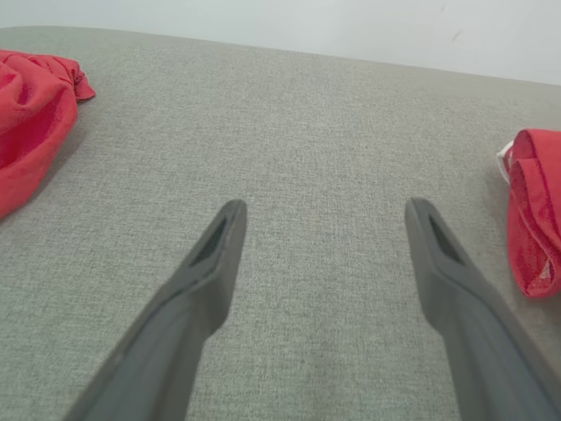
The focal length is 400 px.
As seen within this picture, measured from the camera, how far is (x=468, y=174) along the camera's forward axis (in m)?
0.27

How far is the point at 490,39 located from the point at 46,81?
0.59 metres

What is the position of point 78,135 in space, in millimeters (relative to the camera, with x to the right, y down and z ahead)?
(-139, -52, 285)

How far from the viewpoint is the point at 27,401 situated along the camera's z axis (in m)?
0.17

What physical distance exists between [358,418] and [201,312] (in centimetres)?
12.3

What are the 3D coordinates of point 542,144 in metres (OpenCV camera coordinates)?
(0.159, -0.040, 0.223)

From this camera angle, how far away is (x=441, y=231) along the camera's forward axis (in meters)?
0.09

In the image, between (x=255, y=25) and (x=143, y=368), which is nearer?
(x=143, y=368)

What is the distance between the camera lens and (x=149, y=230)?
22.8 centimetres

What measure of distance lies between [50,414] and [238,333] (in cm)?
8.1

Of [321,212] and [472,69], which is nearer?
[321,212]

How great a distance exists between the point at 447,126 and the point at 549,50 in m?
0.41

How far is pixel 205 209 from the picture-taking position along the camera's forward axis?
239 millimetres

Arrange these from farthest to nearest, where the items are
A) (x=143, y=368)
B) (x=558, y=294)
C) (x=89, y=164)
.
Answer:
(x=89, y=164) > (x=558, y=294) > (x=143, y=368)

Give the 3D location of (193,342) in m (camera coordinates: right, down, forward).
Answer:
(-0.016, 0.025, 0.078)

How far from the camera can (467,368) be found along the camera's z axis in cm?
7.0

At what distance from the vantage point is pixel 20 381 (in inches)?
6.99

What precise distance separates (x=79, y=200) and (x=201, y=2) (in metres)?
0.44

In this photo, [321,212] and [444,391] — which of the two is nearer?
[444,391]

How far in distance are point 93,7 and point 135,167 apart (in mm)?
461

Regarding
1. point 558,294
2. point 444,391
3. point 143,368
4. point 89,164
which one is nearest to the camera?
point 143,368

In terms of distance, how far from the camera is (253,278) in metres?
0.21

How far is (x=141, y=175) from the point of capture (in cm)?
25.7
